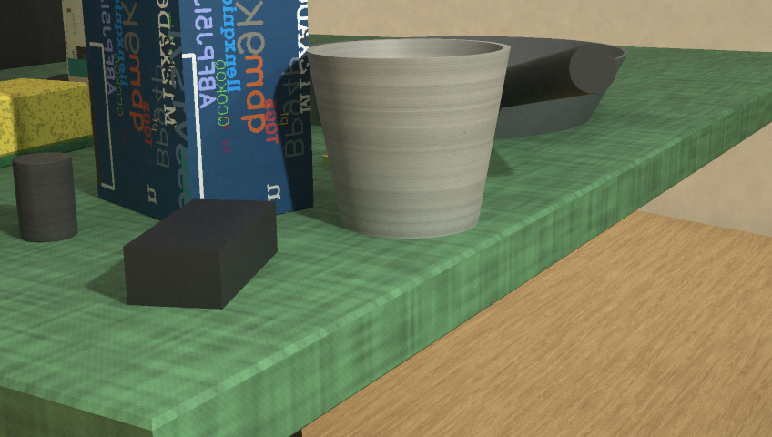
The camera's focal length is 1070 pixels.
- Now find how far the cup at x=409, y=130 is from the cylinder at x=45, y=197.
[1] 12.0 inches
[2] 6.1 inches
- [2]
- Now find how far the surface at x=43, y=238 is from the block at x=200, y=254.
[1] 6.9 inches
[2] 4.7 inches
- [2]
- Now find how far the surface at x=146, y=234 is from the surface at x=221, y=372.
[1] 1.8 inches
[2] 0.5 inches
[3] 3.4 inches
[4] 0.9 inches
- [3]
- Now find how far the surface at x=187, y=289 is from the surface at x=406, y=220.
[1] 4.4 inches
[2] 9.9 inches
[3] 6.6 inches
[4] 14.8 inches
- [1]
- Now find how far the surface at x=348, y=103 is from the surface at x=517, y=123.
[1] 6.4 inches
[2] 23.6 inches
[3] 9.9 inches
[4] 15.3 inches
- [3]
- Depth comparison between the cylinder at x=45, y=197 and the block at x=200, y=254: which is farther?
[1] the block
[2] the cylinder
- [2]
